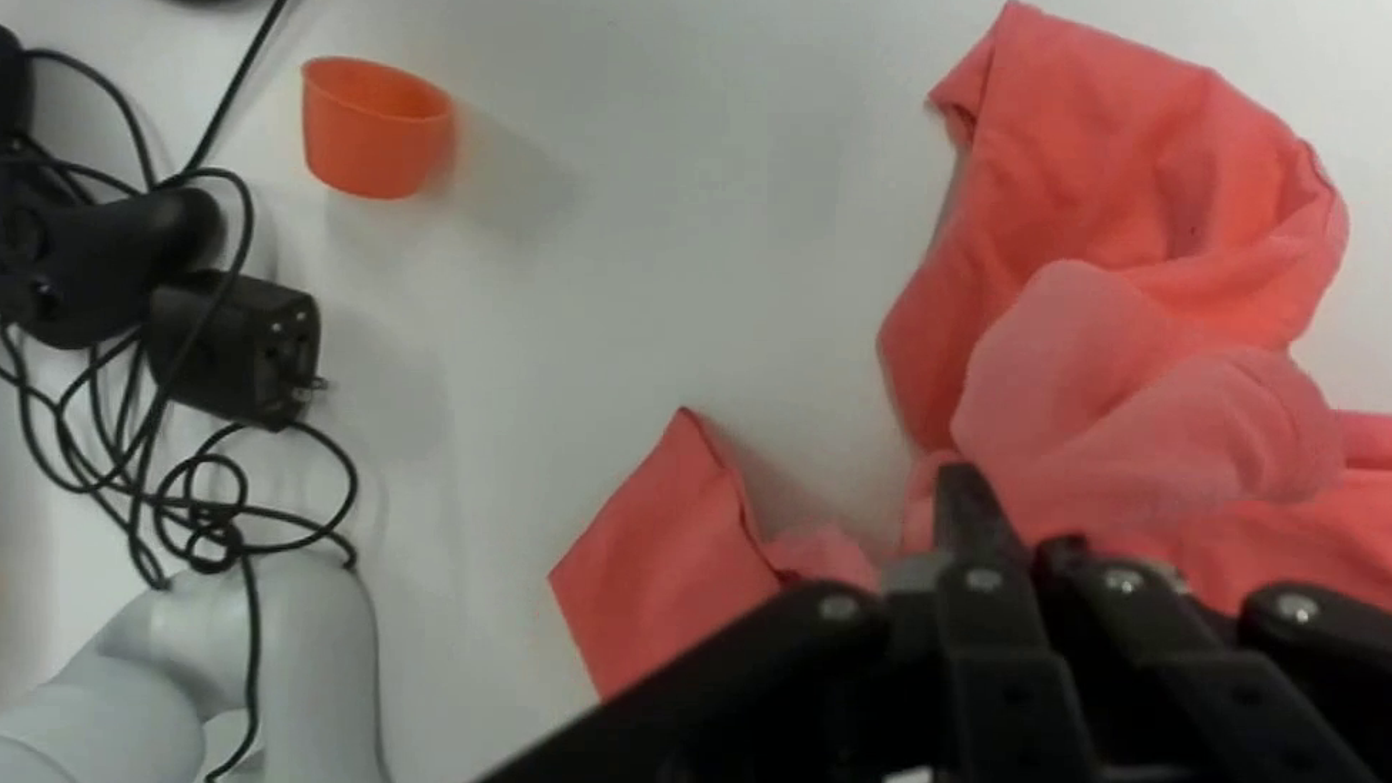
[INFO] estimated width of the orange cup: 2.4 in
[INFO] distance from camera to the orange cup: 16.4 in
